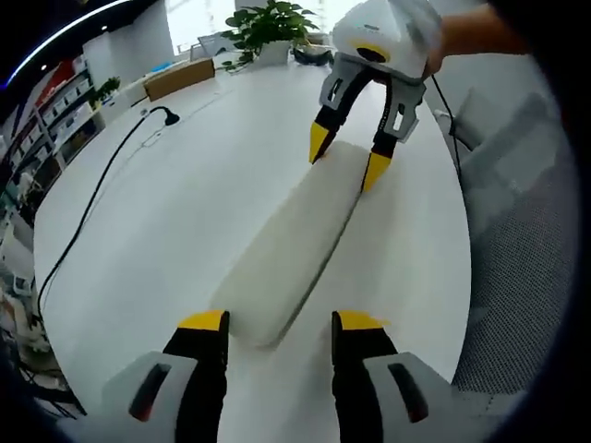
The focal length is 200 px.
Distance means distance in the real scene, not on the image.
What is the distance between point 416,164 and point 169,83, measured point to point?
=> 88.2 centimeters
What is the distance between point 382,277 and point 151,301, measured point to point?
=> 22.7 centimeters
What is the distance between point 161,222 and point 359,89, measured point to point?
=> 27.2 centimeters
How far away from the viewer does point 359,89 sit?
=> 15.9 centimeters
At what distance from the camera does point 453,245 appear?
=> 17.2 centimeters
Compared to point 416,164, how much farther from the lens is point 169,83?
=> 28.1 centimeters
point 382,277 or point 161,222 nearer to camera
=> Point 382,277
